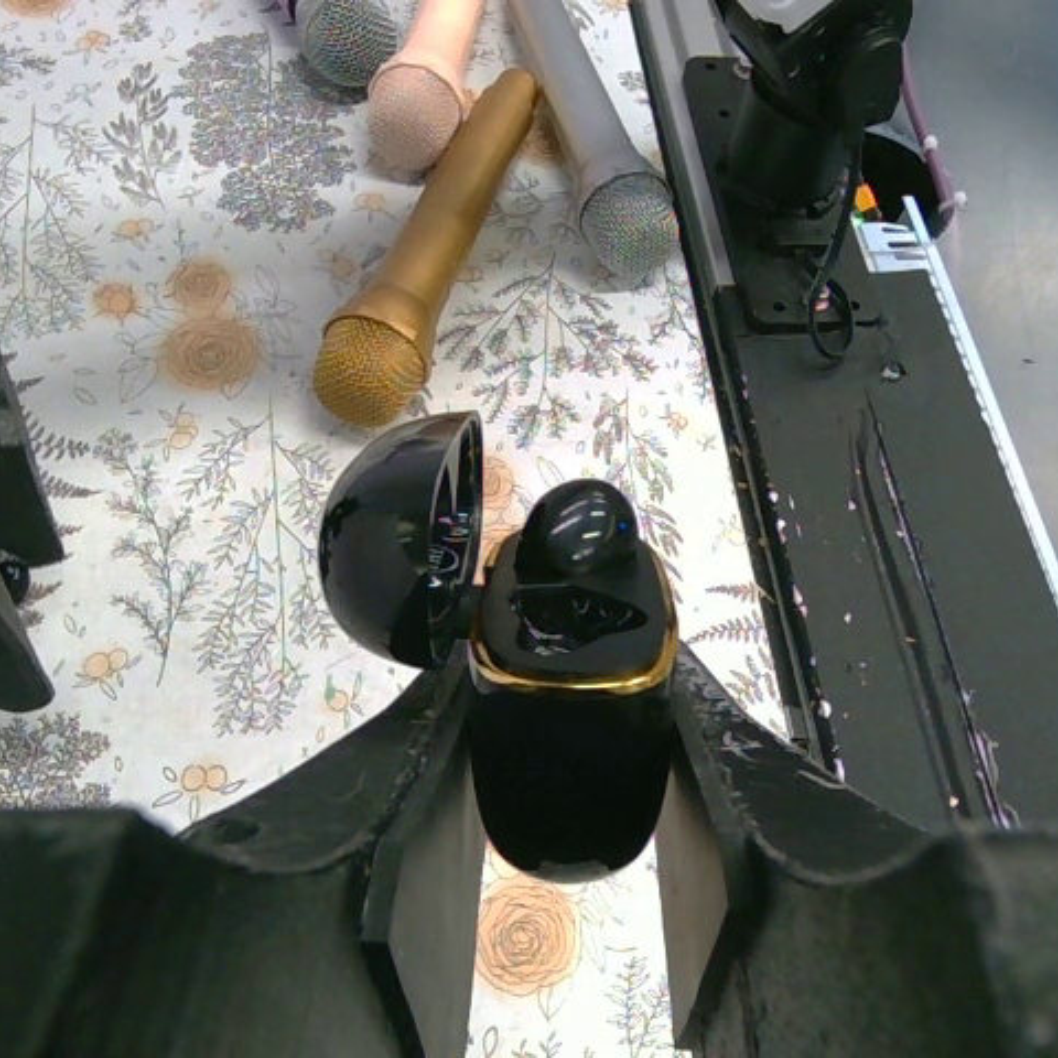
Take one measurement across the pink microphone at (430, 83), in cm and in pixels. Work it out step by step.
Real span ≈ 4.3 cm
Opposite edges: (375, 74), (462, 89)
Apparent span = √((462 - 375)² + (89 - 74)²) = 88 px
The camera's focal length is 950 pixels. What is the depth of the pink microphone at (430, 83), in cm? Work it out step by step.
Distance from the camera = focal length × real span / apparent span = 950 × 4.3 / 88 = 46.4 cm
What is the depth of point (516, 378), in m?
0.45
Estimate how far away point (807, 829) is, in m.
0.07
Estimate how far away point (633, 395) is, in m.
0.45
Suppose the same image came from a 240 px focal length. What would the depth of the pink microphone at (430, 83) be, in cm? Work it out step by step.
Distance from the camera = focal length × real span / apparent span = 240 × 4.3 / 88 = 11.7 cm
